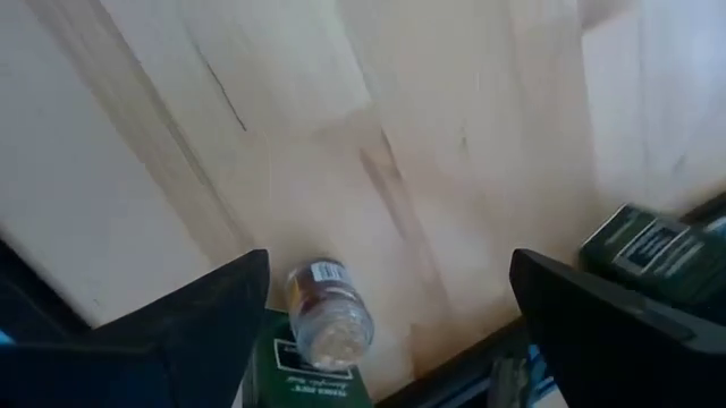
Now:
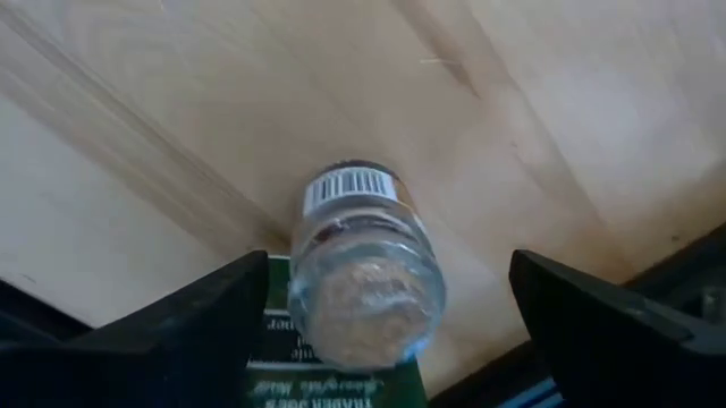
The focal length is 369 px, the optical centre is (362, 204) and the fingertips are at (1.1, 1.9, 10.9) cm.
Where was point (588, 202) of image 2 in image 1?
[447, 301]
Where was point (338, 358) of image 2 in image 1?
[325, 364]
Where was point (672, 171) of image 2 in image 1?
[484, 294]
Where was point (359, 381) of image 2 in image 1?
[336, 382]
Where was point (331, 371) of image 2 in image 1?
[323, 376]
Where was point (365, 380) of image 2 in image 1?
[339, 382]
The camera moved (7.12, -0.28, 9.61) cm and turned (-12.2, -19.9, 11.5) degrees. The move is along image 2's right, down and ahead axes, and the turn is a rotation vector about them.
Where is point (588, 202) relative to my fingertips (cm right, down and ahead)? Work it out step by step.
In image 1: (447, 301)
Lens distortion: small
With the camera's turn undone = (447, 301) rotated by (12.2, 19.9, -11.5) degrees = (608, 194)
Disparity in x = 608 - 588 = 20 px
Pixels from centre = 608 - 362 = 246 px
Depth = (focal length * move right - pixels from centre * move ahead) / disparity = (369 * 7.12 - 246 * 9.61) / 20 = (2627.28 - 2364.06) / 20 = 263.22 / 20 = 13.2 cm
Right of the camera = (x - centre x) * depth / focal length = (588 - 362) * 13.2 / 369 = 8.1 cm
Down from the camera = (y - centre y) * depth / focal length = (202 - 204) * 13.2 / 369 = -0.1 cm
From the fingertips = (right, down, depth) - fingertips = (8.1, -0.1, 13.2) - (1.1, 1.9, 10.9) = (7.0, -2.0, 2.3) cm
Between the fingers? no
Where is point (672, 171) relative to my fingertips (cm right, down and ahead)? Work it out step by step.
In image 1: (484, 294)
Lens distortion: small, but the parallax is too slight for a reliable depth
Estimated depth: about 13.7 cm
Right of the camera: about 11.7 cm
Down from the camera: about -1.2 cm
From the fingertips = (right, down, depth) - fingertips = (11.7, -1.2, 13.7) - (1.1, 1.9, 10.9) = (10.6, -3.1, 2.8) cm
Between the fingers? no
